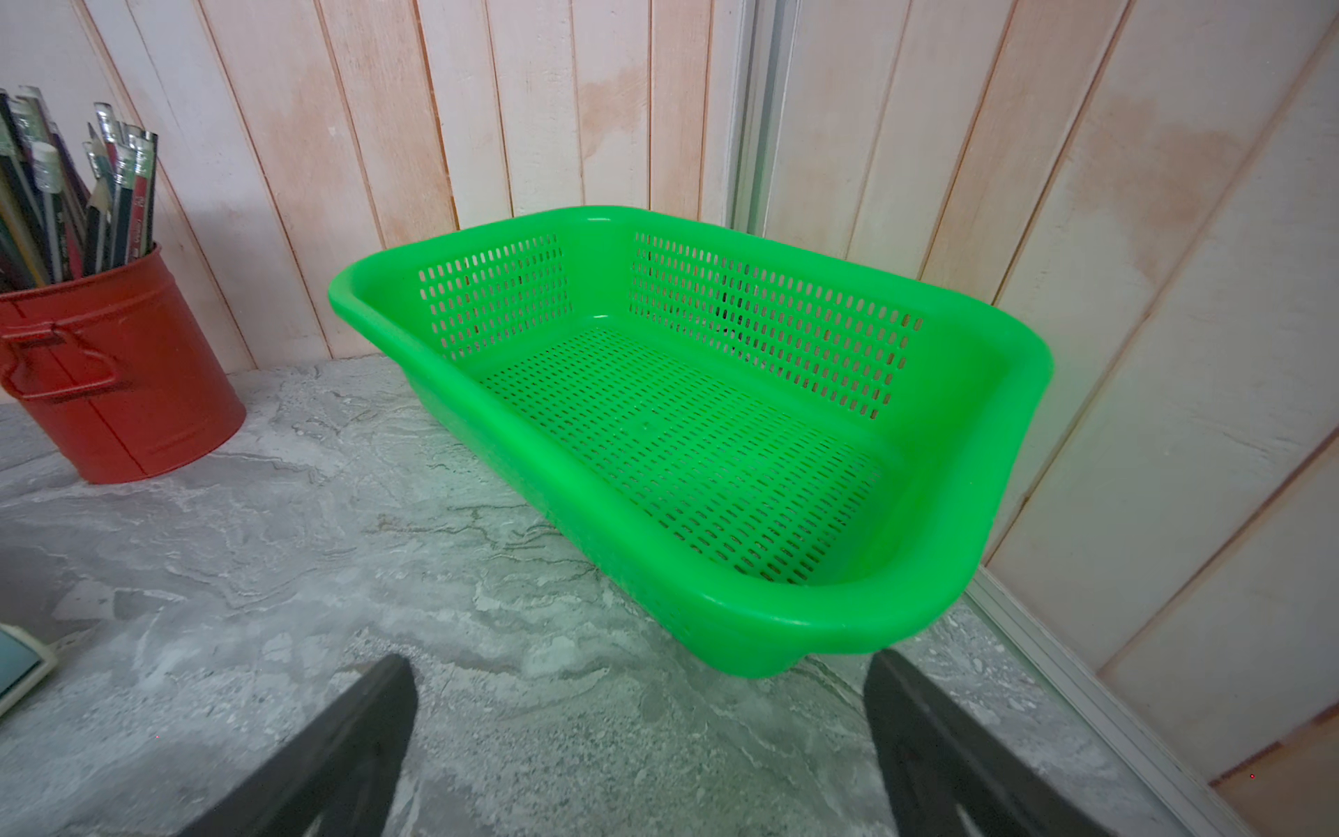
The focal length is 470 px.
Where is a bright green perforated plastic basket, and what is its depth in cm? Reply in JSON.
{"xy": [724, 602], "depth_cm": 12.4}
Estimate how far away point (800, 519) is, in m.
0.272
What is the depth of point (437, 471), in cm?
30.9
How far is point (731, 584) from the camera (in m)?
0.128
